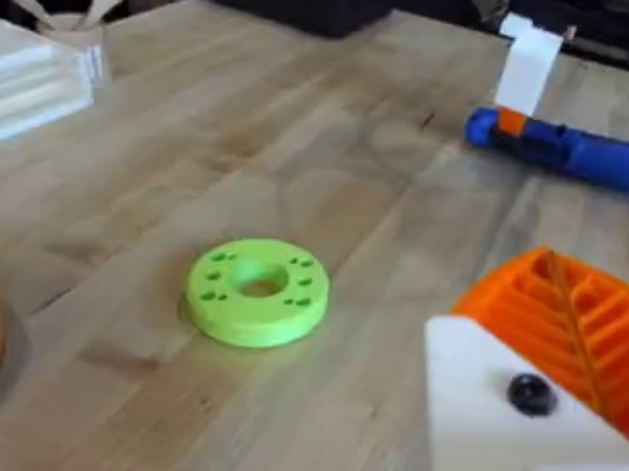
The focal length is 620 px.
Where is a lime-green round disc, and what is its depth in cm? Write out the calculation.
Pixel: (256, 283)
Edges: (185, 292), (328, 292)
Span in pixels = 328 - 185 = 143 px
Real span ≈ 8.7 cm
Depth = focal length · real span / span in pixels = 620 · 8.7 / 143 = 37.7 cm
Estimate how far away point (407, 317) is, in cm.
42.3
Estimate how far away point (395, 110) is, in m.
0.686
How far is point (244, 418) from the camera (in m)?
0.340
